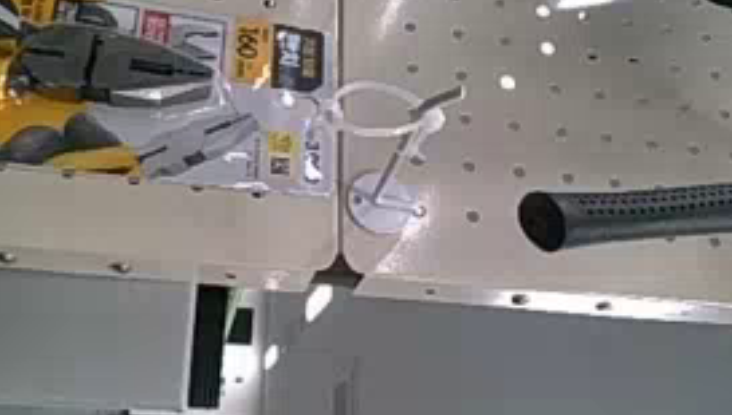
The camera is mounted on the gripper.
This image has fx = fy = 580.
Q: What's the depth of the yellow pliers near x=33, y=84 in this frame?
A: 173 mm
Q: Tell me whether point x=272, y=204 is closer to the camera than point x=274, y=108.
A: no
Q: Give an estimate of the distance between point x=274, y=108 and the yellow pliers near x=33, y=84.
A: 78 mm
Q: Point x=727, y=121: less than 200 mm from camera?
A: no
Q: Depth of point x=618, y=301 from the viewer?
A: 314 mm
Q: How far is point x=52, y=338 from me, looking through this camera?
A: 246 mm
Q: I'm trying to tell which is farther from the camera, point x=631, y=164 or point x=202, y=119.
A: point x=631, y=164
